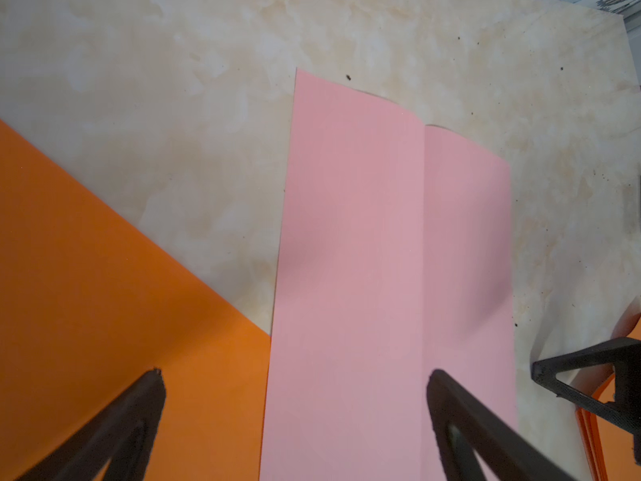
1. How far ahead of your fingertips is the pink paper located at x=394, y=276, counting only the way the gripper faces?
76 millimetres.
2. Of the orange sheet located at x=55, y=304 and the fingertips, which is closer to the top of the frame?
The orange sheet located at x=55, y=304.
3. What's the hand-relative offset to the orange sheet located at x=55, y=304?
87 millimetres left / 23 millimetres up / 14 millimetres forward.
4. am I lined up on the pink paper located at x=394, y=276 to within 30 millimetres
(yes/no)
No.
